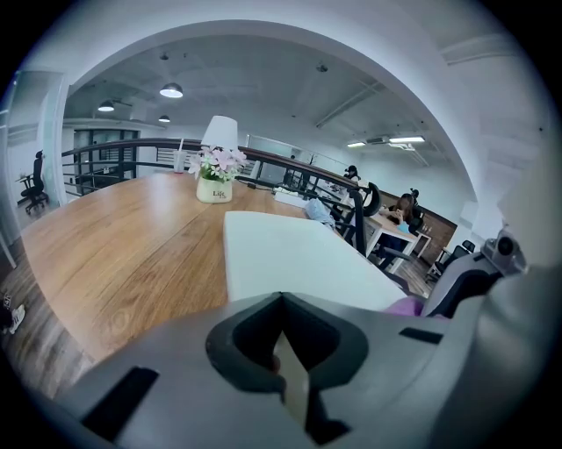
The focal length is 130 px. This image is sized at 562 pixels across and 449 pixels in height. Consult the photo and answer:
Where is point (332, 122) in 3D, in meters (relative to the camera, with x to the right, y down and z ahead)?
(1.885, -3.810, 3.954)

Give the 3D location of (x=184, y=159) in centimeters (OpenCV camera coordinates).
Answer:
(-61.1, -42.5, 68.2)

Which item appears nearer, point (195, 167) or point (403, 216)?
point (195, 167)

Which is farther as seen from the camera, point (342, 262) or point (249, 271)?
point (342, 262)

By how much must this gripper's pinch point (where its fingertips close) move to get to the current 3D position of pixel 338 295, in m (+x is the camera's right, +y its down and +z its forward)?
(0.060, 0.029, 0.029)

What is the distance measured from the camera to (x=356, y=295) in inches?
5.61

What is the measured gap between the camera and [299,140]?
15.607 ft

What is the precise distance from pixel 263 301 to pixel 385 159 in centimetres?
612.7

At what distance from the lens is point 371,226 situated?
1.15 metres

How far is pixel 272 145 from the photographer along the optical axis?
5.07m

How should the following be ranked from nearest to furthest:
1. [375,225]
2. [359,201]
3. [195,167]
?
[195,167], [359,201], [375,225]

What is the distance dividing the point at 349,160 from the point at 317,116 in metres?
2.31

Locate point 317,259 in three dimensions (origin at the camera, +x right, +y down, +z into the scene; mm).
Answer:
(52, 48, 183)

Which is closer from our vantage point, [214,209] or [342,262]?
[342,262]

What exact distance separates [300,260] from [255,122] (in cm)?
587.4

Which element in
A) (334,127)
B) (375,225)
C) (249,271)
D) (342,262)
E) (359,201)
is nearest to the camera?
(249,271)

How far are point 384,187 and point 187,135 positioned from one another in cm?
804.0

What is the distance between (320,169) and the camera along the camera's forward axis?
3.172ft

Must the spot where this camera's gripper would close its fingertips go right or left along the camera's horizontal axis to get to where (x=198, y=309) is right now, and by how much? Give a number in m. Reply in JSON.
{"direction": "left", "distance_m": 0.109}

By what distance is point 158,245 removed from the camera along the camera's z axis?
19.0 centimetres

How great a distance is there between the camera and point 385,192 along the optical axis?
12.555 ft

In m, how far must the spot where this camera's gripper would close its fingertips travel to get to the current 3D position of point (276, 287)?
0.03

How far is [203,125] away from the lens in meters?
4.11

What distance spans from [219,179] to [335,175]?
918 mm

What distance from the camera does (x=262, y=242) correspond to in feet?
0.60

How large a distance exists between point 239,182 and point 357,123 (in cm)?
492.8

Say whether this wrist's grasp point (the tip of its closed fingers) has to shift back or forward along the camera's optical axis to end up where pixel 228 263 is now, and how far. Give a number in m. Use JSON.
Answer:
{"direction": "forward", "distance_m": 0.036}
